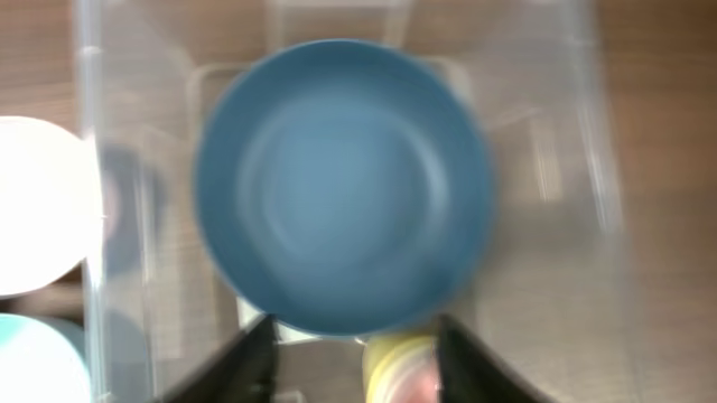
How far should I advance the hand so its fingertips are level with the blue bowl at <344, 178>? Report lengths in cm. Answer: 20.0 centimeters along the approach axis.
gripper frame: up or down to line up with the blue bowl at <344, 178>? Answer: The gripper should go down.
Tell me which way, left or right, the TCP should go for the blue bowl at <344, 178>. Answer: It's left for the blue bowl at <344, 178>.
